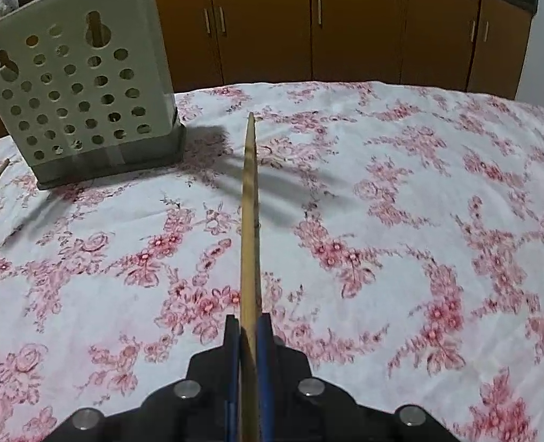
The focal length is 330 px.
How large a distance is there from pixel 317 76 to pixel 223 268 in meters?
1.330

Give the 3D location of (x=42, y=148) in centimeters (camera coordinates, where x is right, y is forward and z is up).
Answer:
(-16.7, 19.6, 5.8)

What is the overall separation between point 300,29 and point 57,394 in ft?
4.438

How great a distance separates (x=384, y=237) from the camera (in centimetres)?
17.1

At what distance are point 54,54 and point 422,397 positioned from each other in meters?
0.263

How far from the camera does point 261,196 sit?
197 millimetres

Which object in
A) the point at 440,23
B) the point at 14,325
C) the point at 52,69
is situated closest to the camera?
the point at 14,325

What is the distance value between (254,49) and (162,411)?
1.356 m

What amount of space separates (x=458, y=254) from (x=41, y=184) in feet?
0.986

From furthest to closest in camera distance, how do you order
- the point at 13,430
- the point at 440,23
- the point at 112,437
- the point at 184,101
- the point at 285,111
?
the point at 440,23, the point at 184,101, the point at 285,111, the point at 13,430, the point at 112,437

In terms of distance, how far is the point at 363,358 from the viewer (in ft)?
0.405

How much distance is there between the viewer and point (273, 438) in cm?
5.9

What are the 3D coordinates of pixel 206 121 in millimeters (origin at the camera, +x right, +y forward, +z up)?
(-55, 269, 86)

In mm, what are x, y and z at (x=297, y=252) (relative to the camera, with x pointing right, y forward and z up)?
(13, 165, -16)

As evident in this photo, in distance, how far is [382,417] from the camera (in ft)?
0.215

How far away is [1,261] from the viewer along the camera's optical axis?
0.540 feet

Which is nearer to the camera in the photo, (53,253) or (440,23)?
(53,253)

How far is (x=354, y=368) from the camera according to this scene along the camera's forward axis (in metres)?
0.121

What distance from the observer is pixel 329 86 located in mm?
312

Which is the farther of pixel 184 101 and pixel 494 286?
pixel 184 101

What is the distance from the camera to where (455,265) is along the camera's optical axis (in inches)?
6.09

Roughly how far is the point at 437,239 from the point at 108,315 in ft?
0.584

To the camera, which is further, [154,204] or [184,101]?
[184,101]
